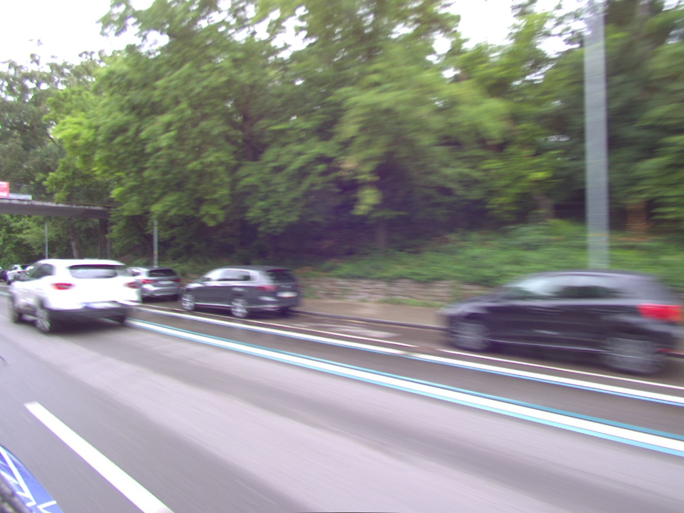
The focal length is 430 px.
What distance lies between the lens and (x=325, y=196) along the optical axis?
23.2 m

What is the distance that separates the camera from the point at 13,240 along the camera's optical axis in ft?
150

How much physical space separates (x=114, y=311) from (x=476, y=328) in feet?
22.8

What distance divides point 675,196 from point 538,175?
12.6 feet

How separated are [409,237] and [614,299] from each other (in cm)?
1335

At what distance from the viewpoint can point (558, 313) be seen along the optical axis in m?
6.55

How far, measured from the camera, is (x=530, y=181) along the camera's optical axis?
14869mm

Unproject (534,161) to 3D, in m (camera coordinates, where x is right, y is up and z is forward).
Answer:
(6.96, 3.32, 15.26)

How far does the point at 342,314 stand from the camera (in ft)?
42.4

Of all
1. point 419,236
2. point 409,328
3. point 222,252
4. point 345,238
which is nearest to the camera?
point 409,328

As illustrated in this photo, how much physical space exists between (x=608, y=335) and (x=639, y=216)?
7.94m

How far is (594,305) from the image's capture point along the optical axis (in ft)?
20.7

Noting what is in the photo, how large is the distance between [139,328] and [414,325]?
20.9ft

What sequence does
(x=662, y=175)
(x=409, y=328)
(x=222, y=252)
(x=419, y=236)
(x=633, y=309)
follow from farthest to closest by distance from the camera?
1. (x=222, y=252)
2. (x=419, y=236)
3. (x=662, y=175)
4. (x=409, y=328)
5. (x=633, y=309)

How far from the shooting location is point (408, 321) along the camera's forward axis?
11.4m

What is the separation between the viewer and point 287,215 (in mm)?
16344

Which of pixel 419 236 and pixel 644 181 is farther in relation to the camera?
pixel 419 236

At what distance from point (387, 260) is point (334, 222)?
7.64 metres

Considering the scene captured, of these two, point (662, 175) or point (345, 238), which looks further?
point (345, 238)

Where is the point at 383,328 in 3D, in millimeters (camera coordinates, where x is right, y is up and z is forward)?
(1060, -1785, 10888)

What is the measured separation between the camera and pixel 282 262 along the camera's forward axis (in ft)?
69.6

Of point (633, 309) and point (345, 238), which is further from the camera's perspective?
point (345, 238)

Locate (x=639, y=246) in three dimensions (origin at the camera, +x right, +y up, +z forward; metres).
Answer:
(8.54, 0.27, 12.07)
